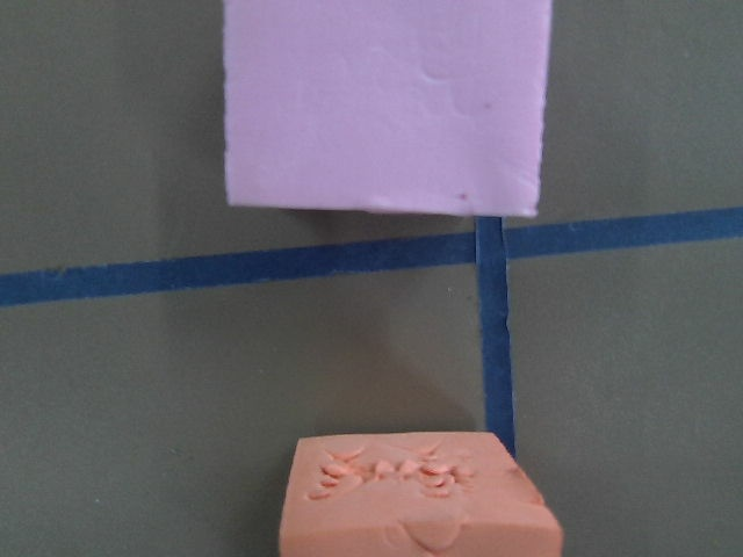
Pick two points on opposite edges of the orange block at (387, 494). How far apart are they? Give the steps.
Actual size ≈ 6.0 cm
Edge pixels: (286, 494), (540, 494)
Size in pixels = 540 - 286 = 254 px
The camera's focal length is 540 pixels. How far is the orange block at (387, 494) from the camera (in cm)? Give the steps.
Distance = focal length * actual size / size in pixels = 540 * 6.0 / 254 = 12.8 cm
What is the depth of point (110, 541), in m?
0.176
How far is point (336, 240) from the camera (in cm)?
16.5
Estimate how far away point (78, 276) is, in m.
0.163
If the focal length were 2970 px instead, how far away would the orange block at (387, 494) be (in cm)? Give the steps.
Distance = focal length * actual size / size in pixels = 2970 * 6.0 / 254 = 70.2 cm
